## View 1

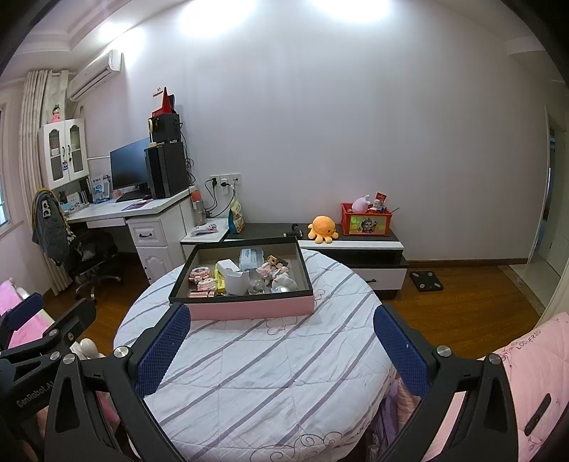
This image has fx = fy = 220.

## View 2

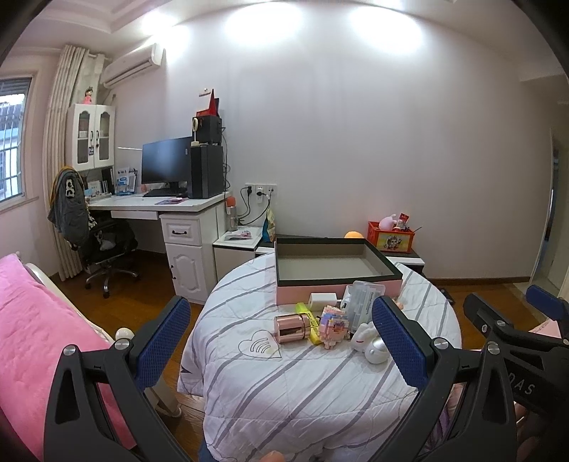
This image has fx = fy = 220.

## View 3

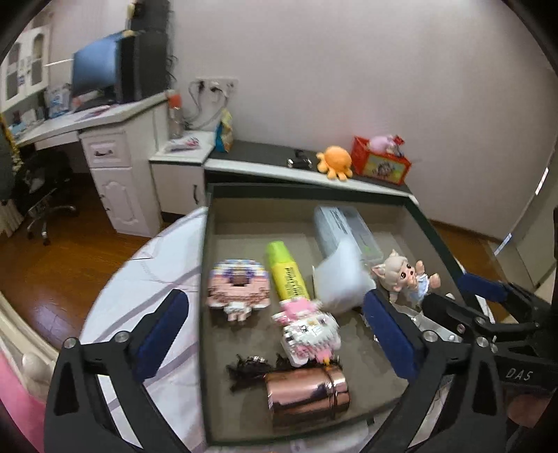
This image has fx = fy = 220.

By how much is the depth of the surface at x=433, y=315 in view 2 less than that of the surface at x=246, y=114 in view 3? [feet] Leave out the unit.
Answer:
2.5
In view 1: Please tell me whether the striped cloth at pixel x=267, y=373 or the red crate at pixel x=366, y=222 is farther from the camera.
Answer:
red crate
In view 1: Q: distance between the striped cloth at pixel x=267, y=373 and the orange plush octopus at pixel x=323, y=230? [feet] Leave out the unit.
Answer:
3.6
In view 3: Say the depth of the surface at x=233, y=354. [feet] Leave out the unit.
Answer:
0.5
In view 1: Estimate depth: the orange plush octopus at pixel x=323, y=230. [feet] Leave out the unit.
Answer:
4.4
